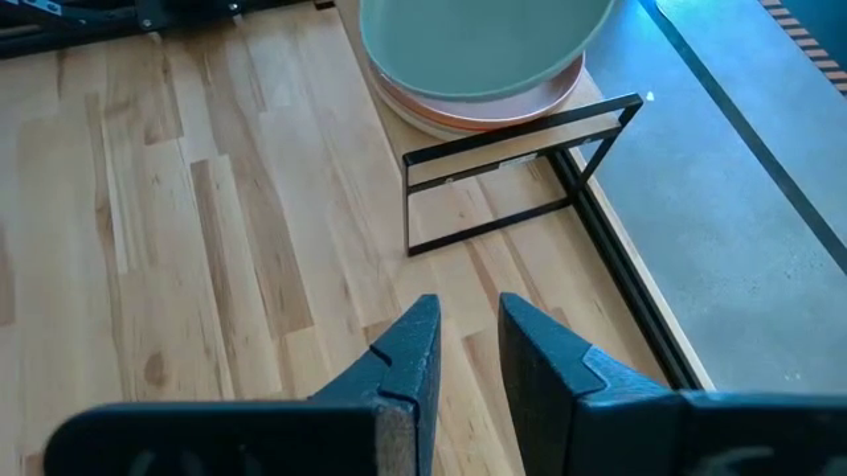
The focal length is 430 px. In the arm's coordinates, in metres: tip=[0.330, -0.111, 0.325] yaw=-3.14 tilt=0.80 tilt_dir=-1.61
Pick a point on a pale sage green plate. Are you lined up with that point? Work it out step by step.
Pale sage green plate: at (459, 50)
Where the gripper would land if lowered straight down: (426, 406)
Error right in the image ≈ 0.017 m
Error up in the image ≈ 0.260 m
Image right, in the arm's axes = (cos(yaw), sin(yaw)) = (cos(-3.14), sin(-3.14)) = (-1.000, -0.002)
Image up, in the arm's axes = (-sin(yaw), cos(yaw)) = (0.002, -1.000)
Move = error right * image right + error up * image up = 0.017 * (-1.000, -0.002) + 0.260 * (0.002, -1.000) = (-0.016, -0.260) m
New position = tip + move = (0.330, -0.111) + (-0.016, -0.260) = (0.314, -0.371) m
Length of the move = sqrt((-0.016)^2 + (-0.260)^2) = 0.260 m
Lined up (within 0.02 m)? 0.260 >= 0.02, so no
